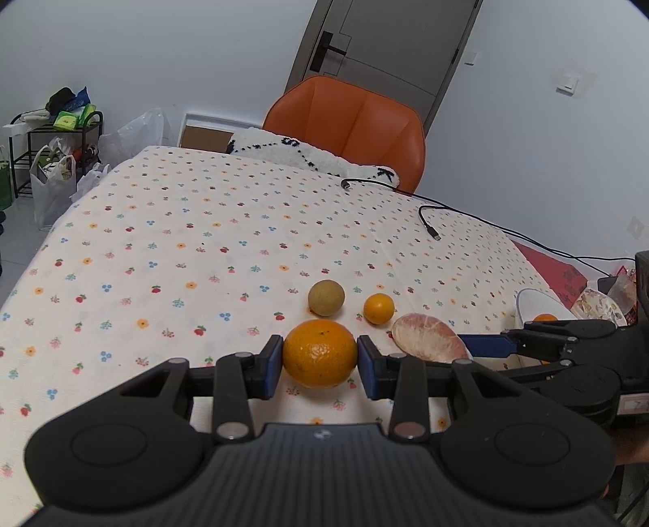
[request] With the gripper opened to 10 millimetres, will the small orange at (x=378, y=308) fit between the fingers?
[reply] Nope.
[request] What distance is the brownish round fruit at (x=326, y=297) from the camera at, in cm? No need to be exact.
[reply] About 21 centimetres.
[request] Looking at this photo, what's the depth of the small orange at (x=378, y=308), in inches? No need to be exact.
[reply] About 9 inches.
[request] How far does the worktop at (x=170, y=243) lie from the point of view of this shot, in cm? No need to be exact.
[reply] About 23 centimetres.
